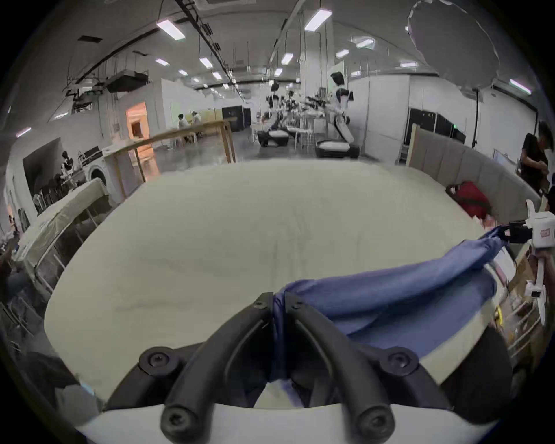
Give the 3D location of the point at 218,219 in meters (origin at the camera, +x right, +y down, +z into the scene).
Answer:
(-0.176, -0.009, 0.466)

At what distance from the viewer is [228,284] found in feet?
0.945

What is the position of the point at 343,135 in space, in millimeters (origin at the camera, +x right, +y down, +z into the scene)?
(1048, -1385, 2237)

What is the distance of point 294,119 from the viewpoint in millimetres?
4082

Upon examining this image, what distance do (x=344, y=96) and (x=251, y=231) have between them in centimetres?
247.1

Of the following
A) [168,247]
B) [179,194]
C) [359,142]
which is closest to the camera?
[168,247]

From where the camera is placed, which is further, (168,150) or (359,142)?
(168,150)

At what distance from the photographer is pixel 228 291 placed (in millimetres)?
276

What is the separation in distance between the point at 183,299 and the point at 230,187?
1.620 ft

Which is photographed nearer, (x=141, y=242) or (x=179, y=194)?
(x=141, y=242)

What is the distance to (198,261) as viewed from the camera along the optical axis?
33.4 cm

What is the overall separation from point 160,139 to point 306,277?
1962 mm

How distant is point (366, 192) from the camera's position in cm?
60.7

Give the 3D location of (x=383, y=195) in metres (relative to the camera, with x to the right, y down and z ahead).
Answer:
(0.442, -0.114, 0.590)

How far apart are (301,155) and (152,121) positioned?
19.995ft

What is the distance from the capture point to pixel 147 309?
225 millimetres

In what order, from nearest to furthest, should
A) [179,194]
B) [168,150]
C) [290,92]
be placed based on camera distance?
[179,194], [290,92], [168,150]

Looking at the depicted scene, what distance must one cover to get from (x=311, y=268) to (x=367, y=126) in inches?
140.34

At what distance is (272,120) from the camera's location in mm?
3212

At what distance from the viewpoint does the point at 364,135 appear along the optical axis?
283.3 cm

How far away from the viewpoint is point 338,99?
72.76 inches

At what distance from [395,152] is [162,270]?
10.675 feet

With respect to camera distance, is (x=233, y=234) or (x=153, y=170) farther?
(x=153, y=170)
